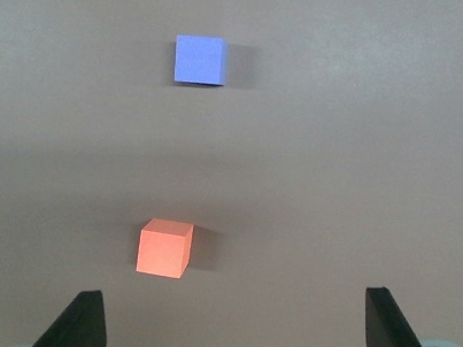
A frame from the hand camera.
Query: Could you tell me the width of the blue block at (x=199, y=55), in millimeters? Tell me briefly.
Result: The blue block at (x=199, y=55) has a width of 65 mm.
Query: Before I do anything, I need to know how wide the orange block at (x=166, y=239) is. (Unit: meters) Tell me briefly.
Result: Width-wise, the orange block at (x=166, y=239) comes in at 0.069 m.
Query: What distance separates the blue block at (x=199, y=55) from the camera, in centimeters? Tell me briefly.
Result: The blue block at (x=199, y=55) sits 57.9 cm from the camera.
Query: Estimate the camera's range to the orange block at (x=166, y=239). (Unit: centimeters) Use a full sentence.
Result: The camera sees the orange block at (x=166, y=239) at a depth of 60.6 cm.
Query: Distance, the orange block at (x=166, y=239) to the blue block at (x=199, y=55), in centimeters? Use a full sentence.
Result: The vector from the orange block at (x=166, y=239) to the blue block at (x=199, y=55) has a length of 25.2 cm.
